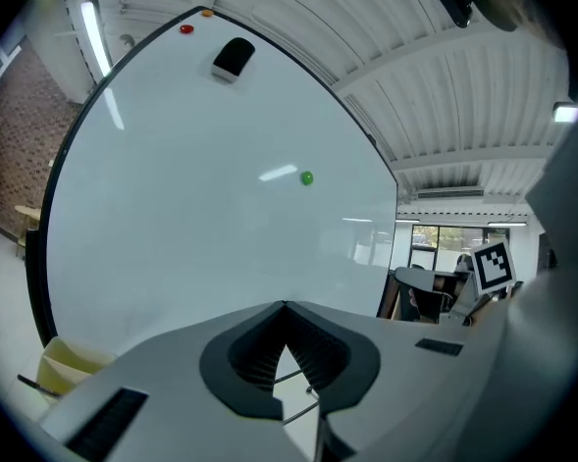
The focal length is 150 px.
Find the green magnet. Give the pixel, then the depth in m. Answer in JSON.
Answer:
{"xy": [307, 179], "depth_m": 0.319}

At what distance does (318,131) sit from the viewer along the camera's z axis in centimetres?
33.3

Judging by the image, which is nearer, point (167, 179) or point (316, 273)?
point (167, 179)

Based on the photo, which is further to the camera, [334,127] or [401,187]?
[401,187]

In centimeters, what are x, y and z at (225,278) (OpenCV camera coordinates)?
(-10.4, 7.8, 22.7)

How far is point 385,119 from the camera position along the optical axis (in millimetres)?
1440

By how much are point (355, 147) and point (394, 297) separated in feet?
7.550

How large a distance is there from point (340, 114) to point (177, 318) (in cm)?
65.7

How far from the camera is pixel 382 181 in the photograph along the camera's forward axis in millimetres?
621

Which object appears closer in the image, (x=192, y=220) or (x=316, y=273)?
(x=192, y=220)

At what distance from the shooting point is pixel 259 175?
0.249 metres

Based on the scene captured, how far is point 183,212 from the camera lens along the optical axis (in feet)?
0.597

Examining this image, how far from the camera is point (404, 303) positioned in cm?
113.2

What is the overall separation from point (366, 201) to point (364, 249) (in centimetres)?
18.2

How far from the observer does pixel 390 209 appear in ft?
2.319

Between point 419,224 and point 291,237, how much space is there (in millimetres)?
5641

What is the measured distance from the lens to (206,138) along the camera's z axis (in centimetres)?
18.8

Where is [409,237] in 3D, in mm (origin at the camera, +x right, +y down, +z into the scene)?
(4061, 252, 4203)
